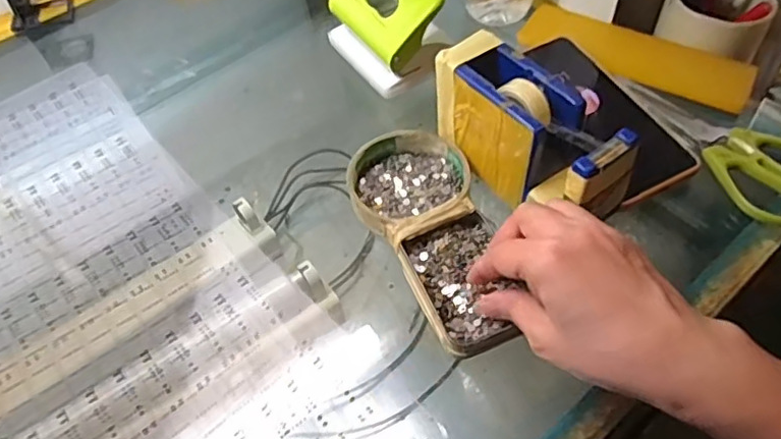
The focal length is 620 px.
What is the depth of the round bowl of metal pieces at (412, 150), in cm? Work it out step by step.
Opposite edges: (346, 183), (470, 183)
Actual size ≈ 8.6 cm
Size in pixels = 470 − 346 = 124 px
Depth = focal length × actual size / size in pixels = 620 × 8.6 / 124 = 43.0 cm
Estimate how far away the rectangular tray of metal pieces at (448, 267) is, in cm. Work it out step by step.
Opposite edges: (434, 222), (485, 351)
Actual size ≈ 8.6 cm
Size in pixels = √((485 − 434)² + (351 − 222)²) = 139 px
Depth = focal length × actual size / size in pixels = 620 × 8.6 / 139 = 38.4 cm
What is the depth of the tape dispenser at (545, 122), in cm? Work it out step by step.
Opposite edges: (434, 59), (621, 203)
Actual size ≈ 15.4 cm
Size in pixels = √((621 − 434)² + (203 − 59)²) = 236 px
Depth = focal length × actual size / size in pixels = 620 × 15.4 / 236 = 40.5 cm
